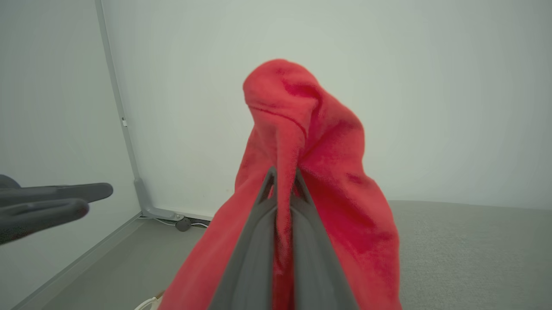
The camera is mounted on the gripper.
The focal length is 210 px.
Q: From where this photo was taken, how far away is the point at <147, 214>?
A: 85.9 cm
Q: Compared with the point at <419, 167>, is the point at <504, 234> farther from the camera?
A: no
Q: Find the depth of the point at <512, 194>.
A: 57.7 cm
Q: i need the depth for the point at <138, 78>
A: 71.9 cm
